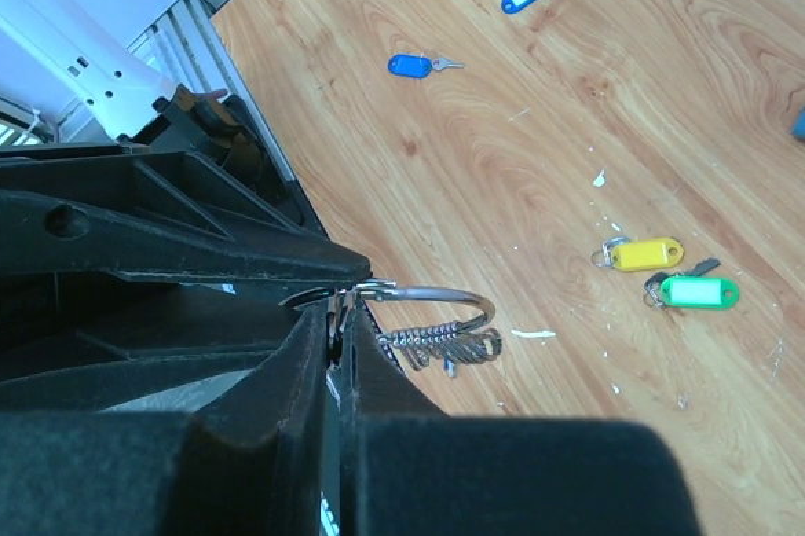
Horizontal direction the green key tag at pixel (681, 290) must be moved in the image to align with the gripper: left.
In camera directions, the green key tag at pixel (681, 290) must be moved to the yellow tag at pixel (650, 254) by 1.4 centimetres left, 2.6 centimetres up and 1.7 centimetres forward.
